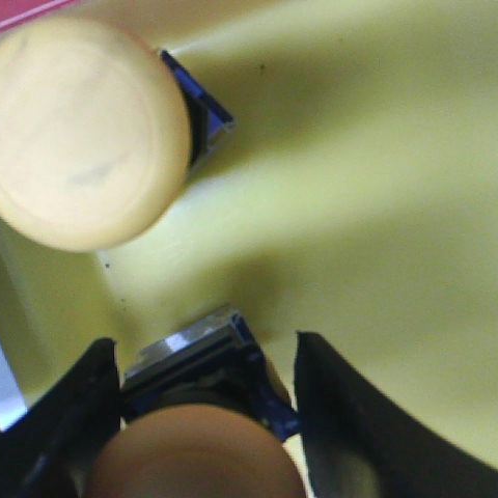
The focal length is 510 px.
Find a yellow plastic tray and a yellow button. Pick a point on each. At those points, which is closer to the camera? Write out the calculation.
Yellow plastic tray: at (365, 213), depth ≈ 15.6 cm
Yellow button: at (77, 135), depth ≈ 8.2 cm
Depths: 8.2 < 15.6
Closer: yellow button
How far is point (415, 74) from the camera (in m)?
0.15
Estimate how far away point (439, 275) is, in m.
0.16
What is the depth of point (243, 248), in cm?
16.2
